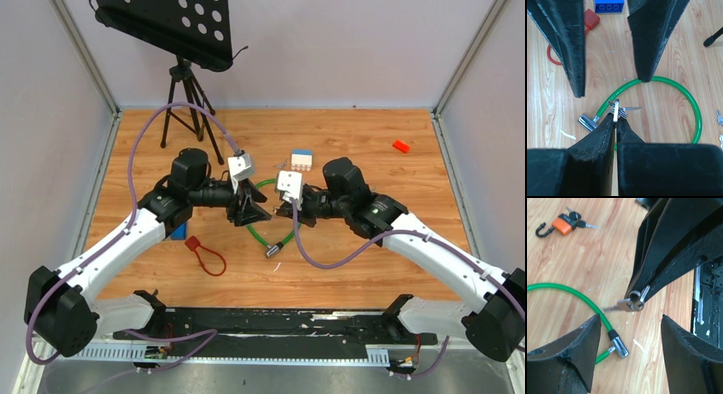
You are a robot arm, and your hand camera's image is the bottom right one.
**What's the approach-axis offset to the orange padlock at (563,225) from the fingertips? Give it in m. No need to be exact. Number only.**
0.32

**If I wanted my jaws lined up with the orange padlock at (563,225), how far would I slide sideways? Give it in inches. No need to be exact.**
7 left

